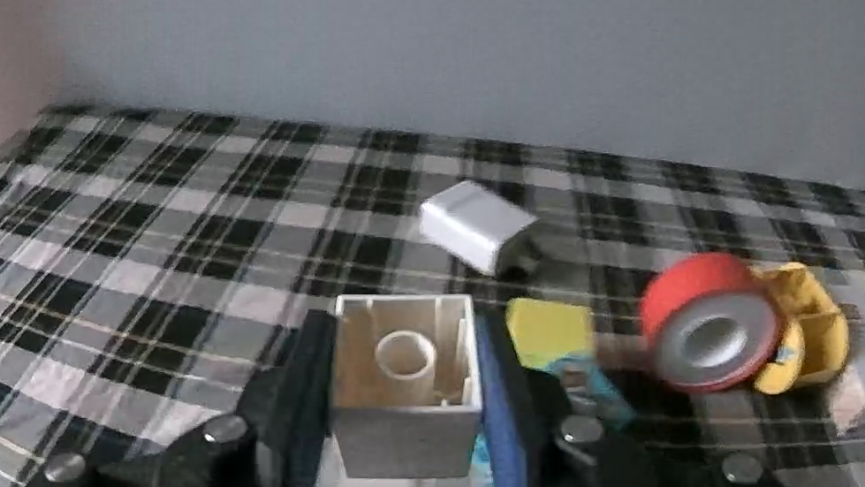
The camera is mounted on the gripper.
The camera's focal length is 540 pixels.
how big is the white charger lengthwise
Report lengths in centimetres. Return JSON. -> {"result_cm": 5.9}
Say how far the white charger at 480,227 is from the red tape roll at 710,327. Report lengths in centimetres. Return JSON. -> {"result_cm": 11.5}
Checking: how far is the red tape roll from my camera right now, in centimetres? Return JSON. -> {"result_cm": 17.8}
